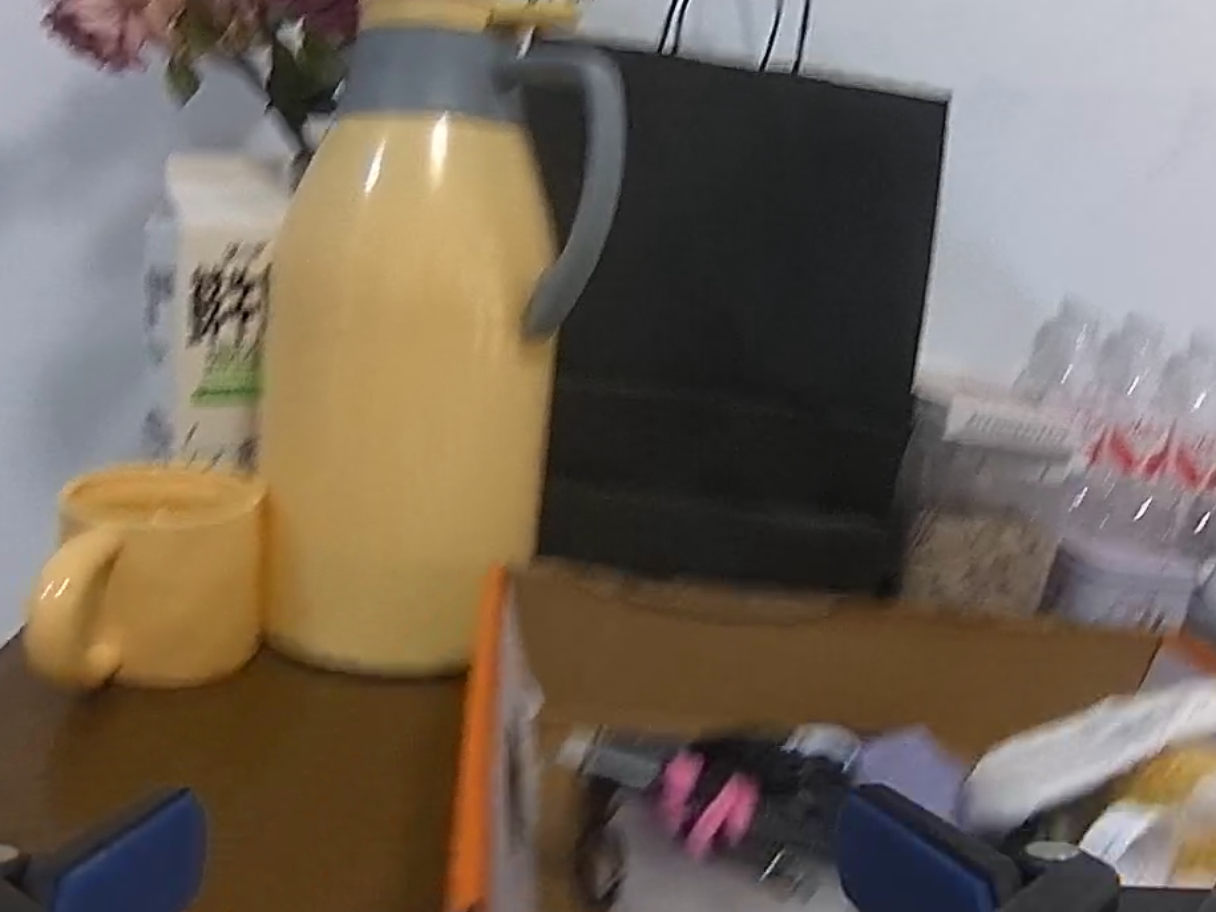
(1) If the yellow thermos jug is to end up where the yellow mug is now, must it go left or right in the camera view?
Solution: Left.
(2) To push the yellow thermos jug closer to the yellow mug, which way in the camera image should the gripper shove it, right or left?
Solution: Left.
